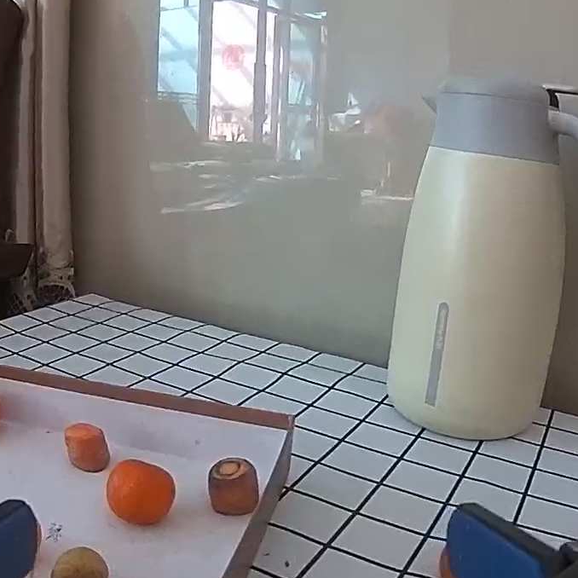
Q1. If the brownish carrot stub at x=233, y=484 and the citrus fruit at x=138, y=488 swapped places, which way would the citrus fruit at x=138, y=488 have to move across the image, left or right?
A1. right

Q2. Starting your eye at the brownish carrot stub at x=233, y=484 in the image and moving it to the citrus fruit at x=138, y=488, does your gaze move left or right?
A2. left

